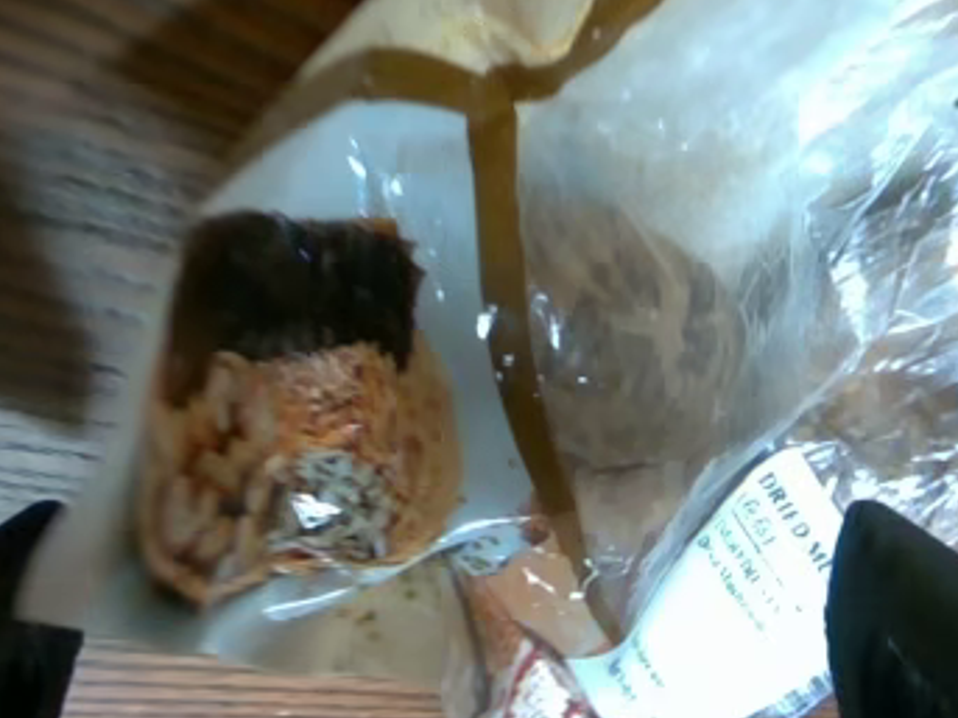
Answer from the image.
- the beige PanTree pouch located at (694, 252) depth along approach from the gripper tips (centimeters): 2.2
- lateral correction for the beige PanTree pouch located at (694, 252) (centimeters; count left as positive): -3.0
